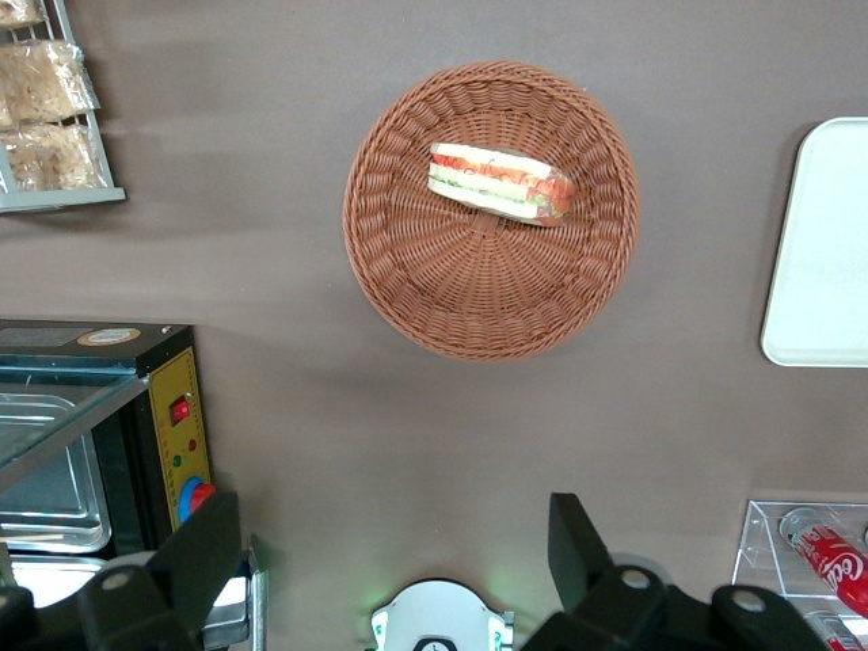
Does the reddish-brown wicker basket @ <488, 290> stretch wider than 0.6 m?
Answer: No
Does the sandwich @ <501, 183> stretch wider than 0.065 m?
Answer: No
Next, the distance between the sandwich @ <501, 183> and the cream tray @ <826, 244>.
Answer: Just about 0.382 m.
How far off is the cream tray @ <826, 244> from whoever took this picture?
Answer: About 0.564 m from the camera.
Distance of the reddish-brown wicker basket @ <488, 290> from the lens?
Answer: 0.585 m.
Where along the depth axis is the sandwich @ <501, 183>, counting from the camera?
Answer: About 0.458 m.
